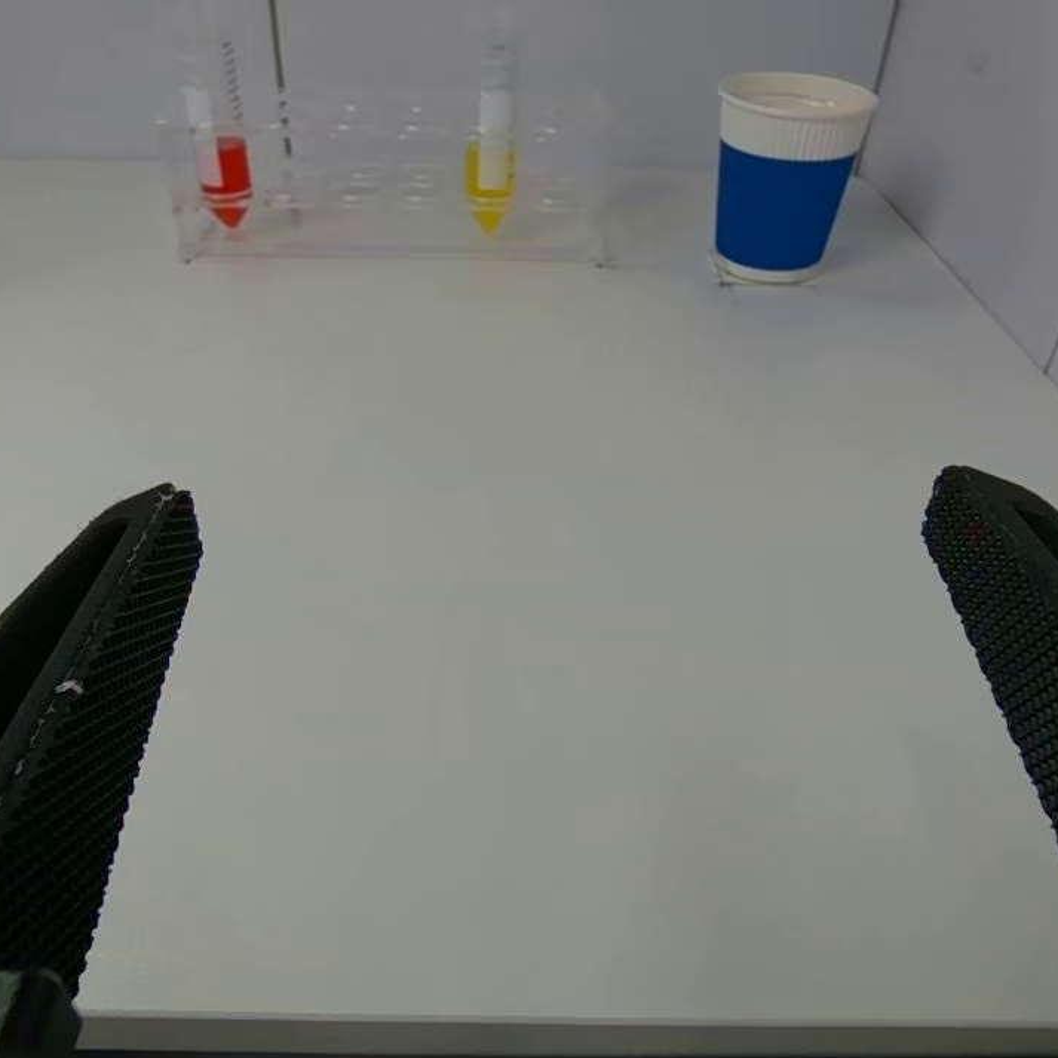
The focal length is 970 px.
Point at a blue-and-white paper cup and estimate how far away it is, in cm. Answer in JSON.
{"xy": [794, 116], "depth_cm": 45.5}
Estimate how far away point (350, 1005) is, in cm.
21.1
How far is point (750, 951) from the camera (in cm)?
22.2
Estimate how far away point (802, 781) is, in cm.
26.0
